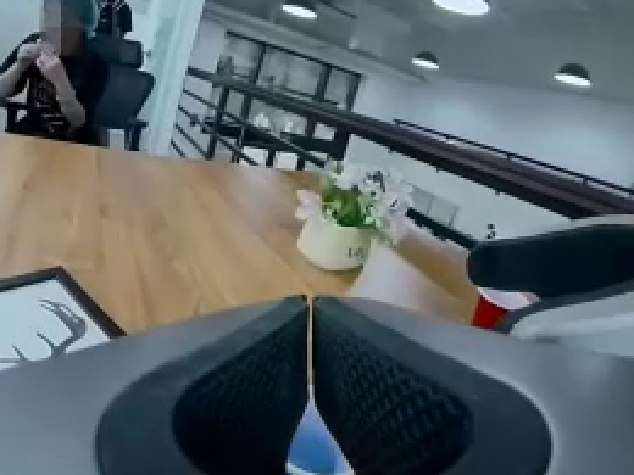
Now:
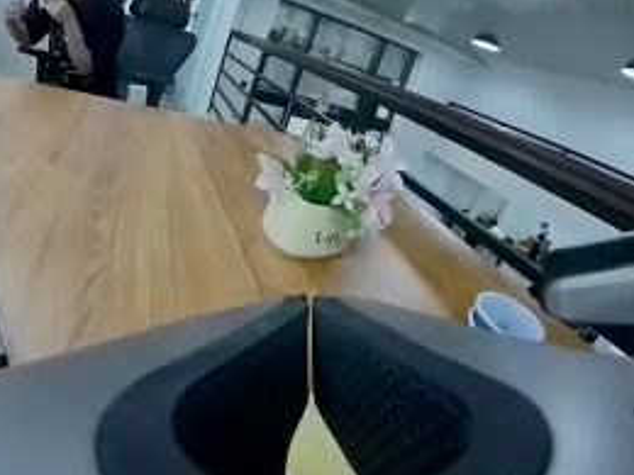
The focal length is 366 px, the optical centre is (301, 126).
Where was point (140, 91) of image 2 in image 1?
[119, 135]
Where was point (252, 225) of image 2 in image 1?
[288, 248]
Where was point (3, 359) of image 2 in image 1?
hidden
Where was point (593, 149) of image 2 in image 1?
[534, 151]
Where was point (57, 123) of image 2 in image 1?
[85, 177]
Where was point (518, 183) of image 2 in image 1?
[475, 190]
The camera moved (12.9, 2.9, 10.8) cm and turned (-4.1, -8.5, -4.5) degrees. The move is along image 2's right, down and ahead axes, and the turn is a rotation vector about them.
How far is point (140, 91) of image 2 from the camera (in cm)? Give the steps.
In image 1: (119, 135)
Lens distortion: too large to triangulate
Depth by eye ≈ 154.9 cm
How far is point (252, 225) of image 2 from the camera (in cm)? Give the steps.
In image 1: (288, 248)
Lens distortion: small
With the camera's turn undone = (288, 248) rotated by (4.1, 8.5, 4.5) degrees = (334, 221)
Disparity in x = 334 − 252 = 82 px
Pixels from centre = 334 − 301 = 33 px
Depth = (focal length × move right − pixels from centre × move ahead) ÷ disparity = (366 × 12.9 − 33 × 10.8) ÷ 82 = (4721.4 − 356.4) ÷ 82 = 4365 ÷ 82 = 53.2 cm
